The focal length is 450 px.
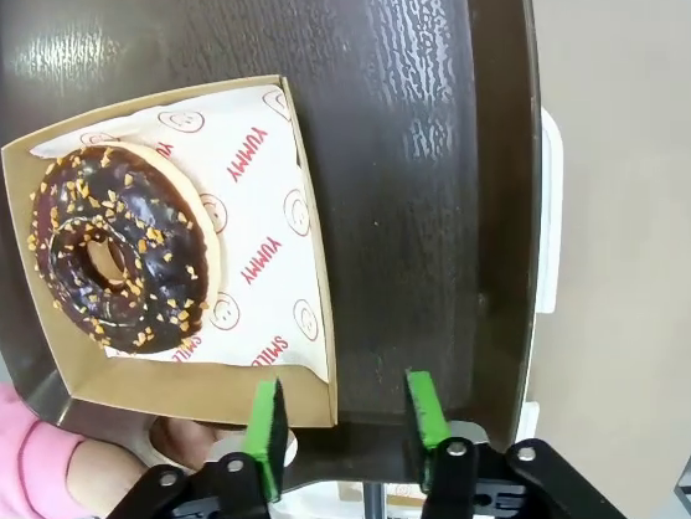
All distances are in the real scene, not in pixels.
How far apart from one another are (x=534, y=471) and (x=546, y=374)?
356mm

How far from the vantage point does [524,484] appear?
9.0 centimetres

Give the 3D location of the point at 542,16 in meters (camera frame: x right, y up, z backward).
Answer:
(0.161, 0.196, -0.303)

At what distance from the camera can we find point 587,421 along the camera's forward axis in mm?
416

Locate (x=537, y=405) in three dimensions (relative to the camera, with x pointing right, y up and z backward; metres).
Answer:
(0.188, -0.141, -0.395)

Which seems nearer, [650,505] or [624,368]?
[624,368]

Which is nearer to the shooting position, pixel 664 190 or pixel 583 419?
pixel 664 190

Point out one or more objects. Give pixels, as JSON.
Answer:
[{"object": "tray", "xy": [432, 148]}, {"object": "chocolate donut", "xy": [119, 250]}]

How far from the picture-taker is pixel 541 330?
39.1 cm

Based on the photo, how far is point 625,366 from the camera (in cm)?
39.0

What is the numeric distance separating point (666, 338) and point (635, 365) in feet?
0.14

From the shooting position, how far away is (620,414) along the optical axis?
40.8cm

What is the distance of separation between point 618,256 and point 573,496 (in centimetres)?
34.5

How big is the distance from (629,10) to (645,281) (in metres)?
0.24

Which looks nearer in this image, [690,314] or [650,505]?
[690,314]

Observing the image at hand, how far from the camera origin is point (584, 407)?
41.1 centimetres

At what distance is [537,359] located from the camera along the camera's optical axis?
401mm

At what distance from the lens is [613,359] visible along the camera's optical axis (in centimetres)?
38.9
